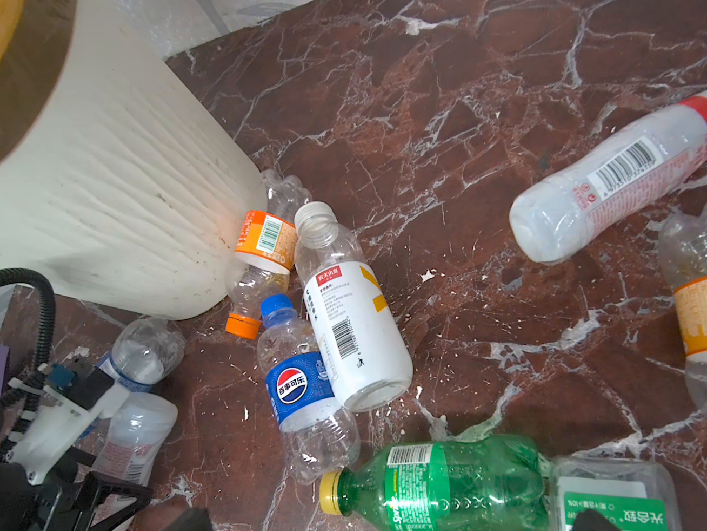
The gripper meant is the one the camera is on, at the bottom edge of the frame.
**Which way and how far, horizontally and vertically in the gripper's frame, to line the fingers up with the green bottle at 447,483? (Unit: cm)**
right: 3.8 centimeters and down: 10.8 centimeters

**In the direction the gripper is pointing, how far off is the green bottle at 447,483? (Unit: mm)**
104 millimeters

